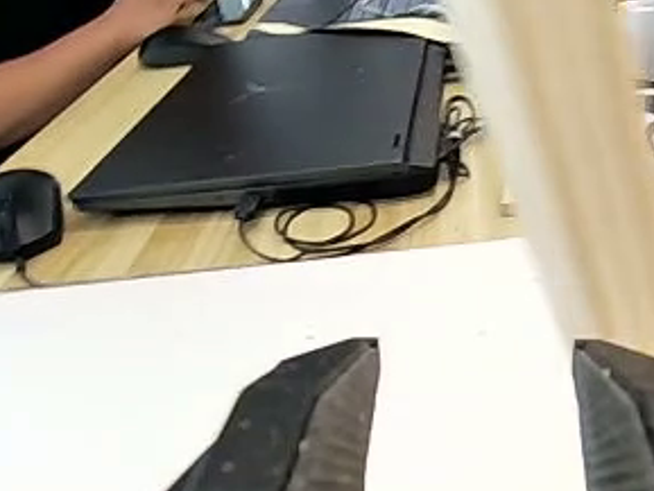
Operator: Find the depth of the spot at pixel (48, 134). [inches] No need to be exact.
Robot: About 27 in
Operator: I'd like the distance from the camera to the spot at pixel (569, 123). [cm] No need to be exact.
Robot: About 10 cm
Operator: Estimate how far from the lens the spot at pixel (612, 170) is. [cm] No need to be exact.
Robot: About 10 cm
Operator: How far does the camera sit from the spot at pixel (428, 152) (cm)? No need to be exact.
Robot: About 46 cm
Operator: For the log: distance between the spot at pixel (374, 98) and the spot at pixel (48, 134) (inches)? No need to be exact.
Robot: About 12 in
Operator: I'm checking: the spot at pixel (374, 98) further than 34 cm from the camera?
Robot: Yes
